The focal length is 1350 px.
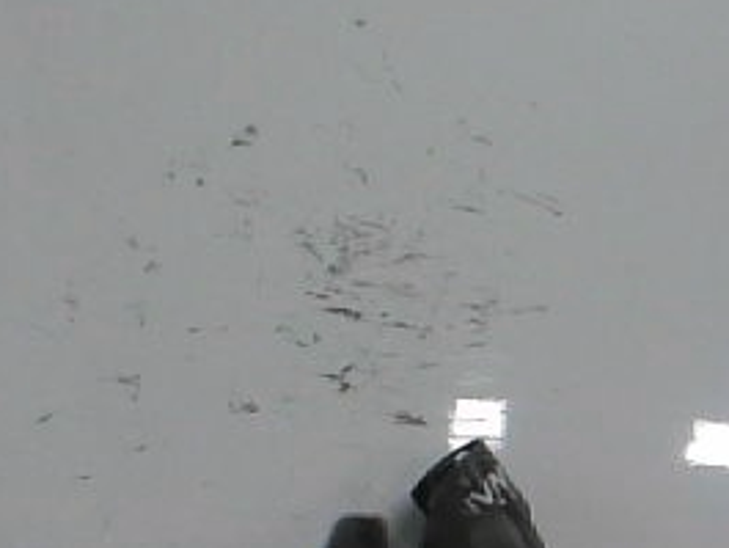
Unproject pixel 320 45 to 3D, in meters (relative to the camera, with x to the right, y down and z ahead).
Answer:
(-0.011, -0.057, 0.341)

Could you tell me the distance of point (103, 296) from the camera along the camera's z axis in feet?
1.084

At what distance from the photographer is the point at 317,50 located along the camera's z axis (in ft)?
1.120

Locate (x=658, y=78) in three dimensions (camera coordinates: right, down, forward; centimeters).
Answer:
(7.5, -5.0, 34.1)

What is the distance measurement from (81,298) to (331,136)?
7.3cm

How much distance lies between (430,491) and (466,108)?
3.78 inches

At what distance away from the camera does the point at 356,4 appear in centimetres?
34.3

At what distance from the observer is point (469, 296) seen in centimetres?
33.2

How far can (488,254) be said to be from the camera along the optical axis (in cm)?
33.4

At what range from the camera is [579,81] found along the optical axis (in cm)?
34.1

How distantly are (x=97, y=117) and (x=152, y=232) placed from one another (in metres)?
0.032

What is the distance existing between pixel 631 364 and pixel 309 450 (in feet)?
0.268

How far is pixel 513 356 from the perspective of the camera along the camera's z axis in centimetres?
32.9

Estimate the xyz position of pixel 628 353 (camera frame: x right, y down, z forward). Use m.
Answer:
(0.065, 0.020, 0.330)

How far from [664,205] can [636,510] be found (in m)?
0.076

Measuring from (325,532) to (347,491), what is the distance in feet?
0.036

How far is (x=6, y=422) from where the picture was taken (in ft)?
1.067

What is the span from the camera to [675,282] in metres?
0.333
